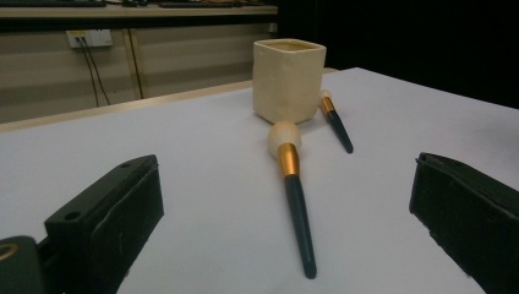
Jaw opening for the gold ferrule at pixel (x=287, y=151)? Roughly is fine.
20 mm
Please estimate how far the cup at pixel (x=289, y=58) lies from the gold ferrule at pixel (x=287, y=151).
(A) 218 mm (B) 125 mm
(B) 125 mm
